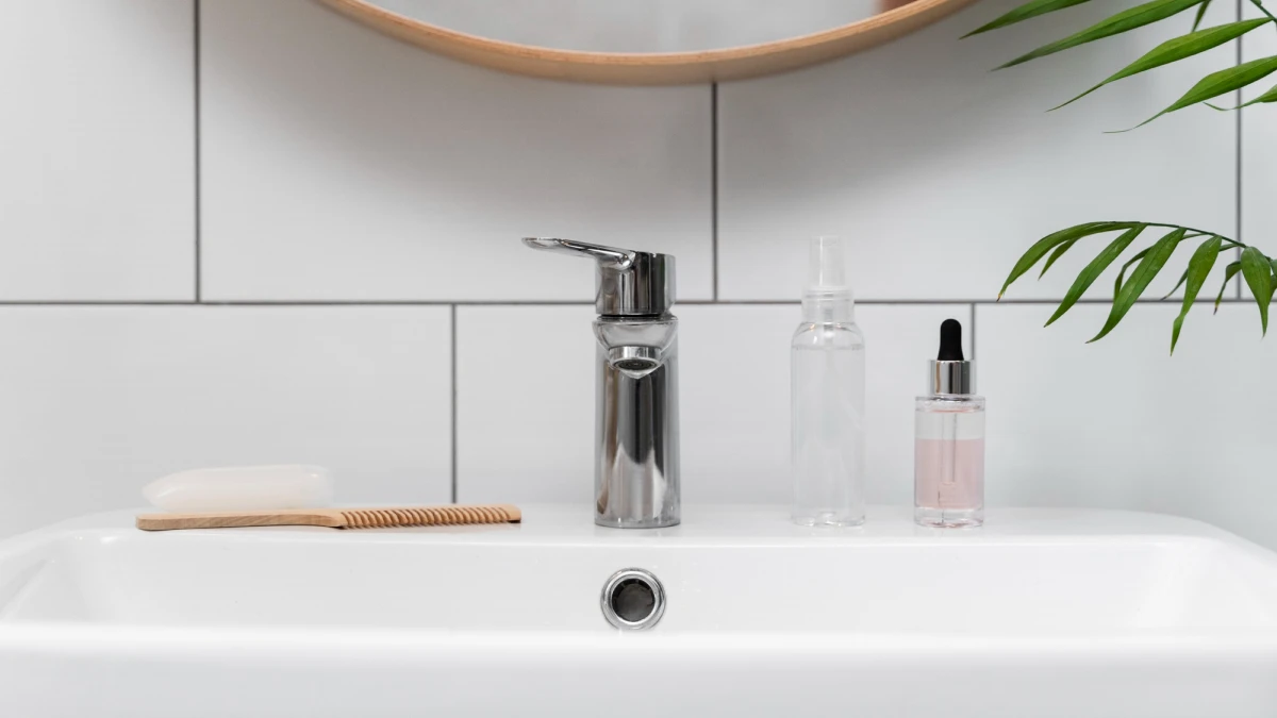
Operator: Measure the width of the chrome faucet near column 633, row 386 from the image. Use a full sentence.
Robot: The real-world width of the chrome faucet near column 633, row 386 is close to 4.3 centimeters.
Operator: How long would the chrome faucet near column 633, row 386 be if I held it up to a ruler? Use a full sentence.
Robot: Along its longest axis, the chrome faucet near column 633, row 386 measures 14.5 centimeters.
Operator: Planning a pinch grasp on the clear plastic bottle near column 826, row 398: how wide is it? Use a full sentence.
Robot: The width of the clear plastic bottle near column 826, row 398 is 3.8 centimeters.
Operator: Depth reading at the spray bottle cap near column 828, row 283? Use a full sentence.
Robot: Looking through the camera, the spray bottle cap near column 828, row 283 is about 70.4 centimeters away.
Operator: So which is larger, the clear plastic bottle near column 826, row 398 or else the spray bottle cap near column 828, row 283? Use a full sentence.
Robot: Setting the clear plastic bottle near column 826, row 398 against the spray bottle cap near column 828, row 283, the bigger one is the clear plastic bottle.
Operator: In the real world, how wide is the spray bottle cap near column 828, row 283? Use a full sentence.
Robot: Width-wise, the spray bottle cap near column 828, row 283 comes in at 2.2 centimeters.
